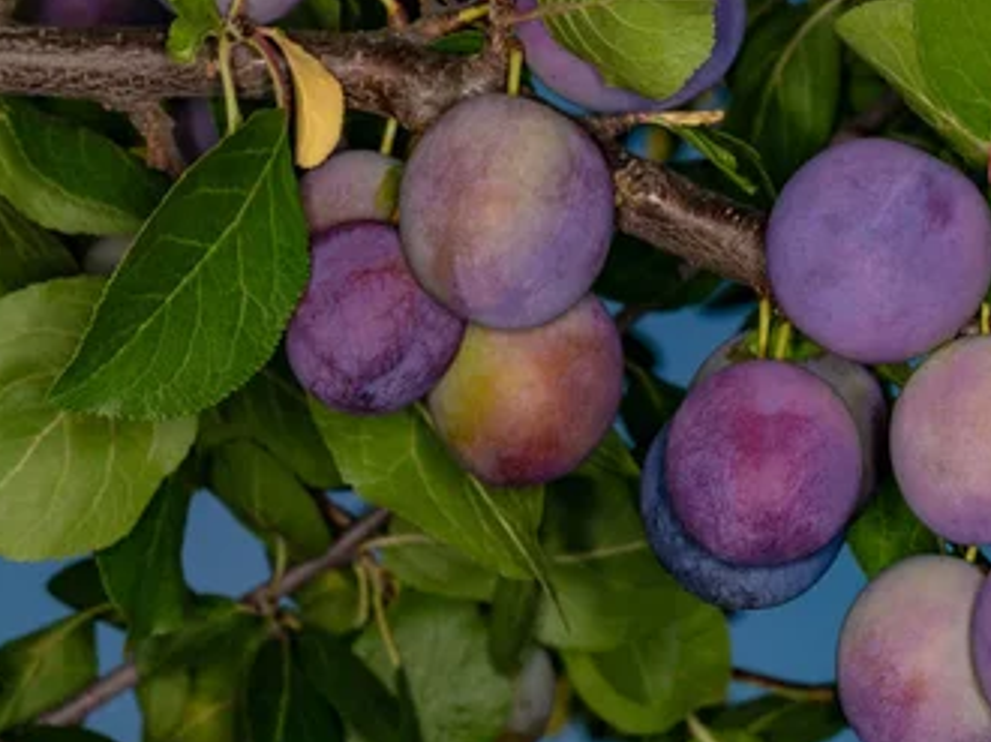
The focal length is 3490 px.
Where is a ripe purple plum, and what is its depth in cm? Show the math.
Pixel: (506, 211)
Edge pixels: (487, 94), (524, 325)
Size in pixels = sqrt((524 - 487)**2 + (325 - 94)**2) = 234 px
True size ~ 4.2 cm
Distance from the camera = focal length * true size / size in pixels = 3490 * 4.2 / 234 = 62.6 cm
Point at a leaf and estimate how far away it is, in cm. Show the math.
Pixel: (199, 286)
Edge pixels: (115, 416), (286, 142)
Size in pixels = sqrt((286 - 115)**2 + (416 - 142)**2) = 323 px
True size ~ 5.8 cm
Distance from the camera = focal length * true size / size in pixels = 3490 * 5.8 / 323 = 62.7 cm
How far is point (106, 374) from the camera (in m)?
0.612
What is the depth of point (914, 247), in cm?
63.0
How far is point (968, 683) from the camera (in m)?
0.654
